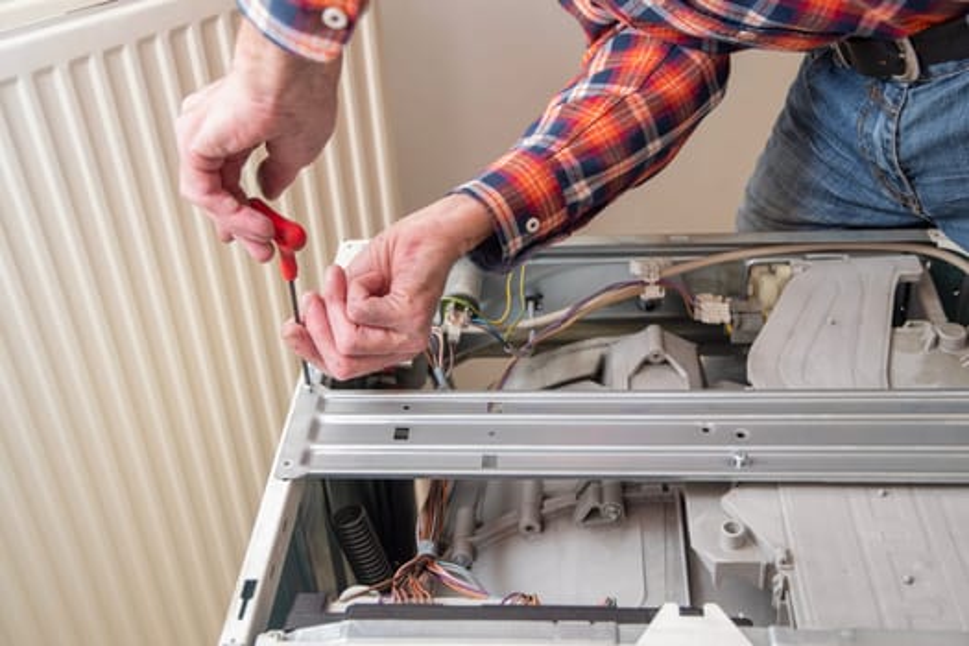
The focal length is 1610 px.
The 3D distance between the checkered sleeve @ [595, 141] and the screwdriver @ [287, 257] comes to 1.0 feet.
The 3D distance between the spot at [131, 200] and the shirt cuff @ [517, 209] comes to 1.7 feet.
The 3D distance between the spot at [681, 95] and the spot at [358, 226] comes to 2.0 feet.
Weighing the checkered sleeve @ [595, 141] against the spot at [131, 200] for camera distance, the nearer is the checkered sleeve @ [595, 141].
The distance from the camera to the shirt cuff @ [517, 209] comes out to 4.4 feet.
